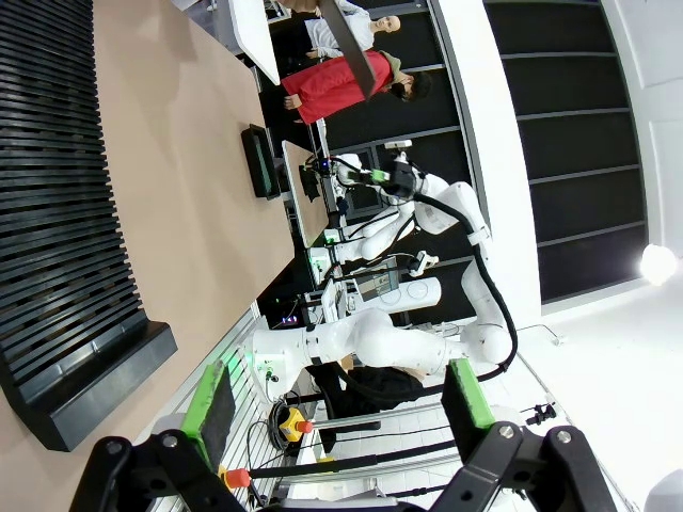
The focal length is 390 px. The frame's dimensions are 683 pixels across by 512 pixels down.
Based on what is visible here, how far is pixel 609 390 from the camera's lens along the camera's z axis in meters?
3.020

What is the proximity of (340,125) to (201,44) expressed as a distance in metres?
4.346

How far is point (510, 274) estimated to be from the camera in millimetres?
4813

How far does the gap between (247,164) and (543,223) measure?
4940 mm

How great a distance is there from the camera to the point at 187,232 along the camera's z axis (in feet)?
1.717

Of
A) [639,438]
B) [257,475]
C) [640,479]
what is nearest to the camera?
[257,475]

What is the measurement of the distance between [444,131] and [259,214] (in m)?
4.376

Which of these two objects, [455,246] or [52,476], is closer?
[52,476]

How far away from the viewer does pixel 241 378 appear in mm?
914

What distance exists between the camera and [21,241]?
0.204 meters

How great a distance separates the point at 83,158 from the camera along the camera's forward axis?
0.938 ft

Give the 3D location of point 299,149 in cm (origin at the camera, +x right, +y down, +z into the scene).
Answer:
(-25.3, -68.0, 227.7)

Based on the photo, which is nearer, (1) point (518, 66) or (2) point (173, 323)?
(2) point (173, 323)

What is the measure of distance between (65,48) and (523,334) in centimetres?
532.4

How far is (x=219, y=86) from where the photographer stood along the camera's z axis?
74.5cm

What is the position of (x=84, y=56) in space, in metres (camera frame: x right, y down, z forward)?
(-0.254, -0.204, 0.284)

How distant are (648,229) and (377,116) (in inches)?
175.31

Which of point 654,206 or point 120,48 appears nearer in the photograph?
point 120,48

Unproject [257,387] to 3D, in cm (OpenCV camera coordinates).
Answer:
(-22.2, 33.6, 97.9)

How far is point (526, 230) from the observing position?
4672 mm

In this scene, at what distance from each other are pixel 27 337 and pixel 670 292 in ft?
21.387

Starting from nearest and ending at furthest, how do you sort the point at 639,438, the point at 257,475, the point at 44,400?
the point at 44,400 < the point at 257,475 < the point at 639,438

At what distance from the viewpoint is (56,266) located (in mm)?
240
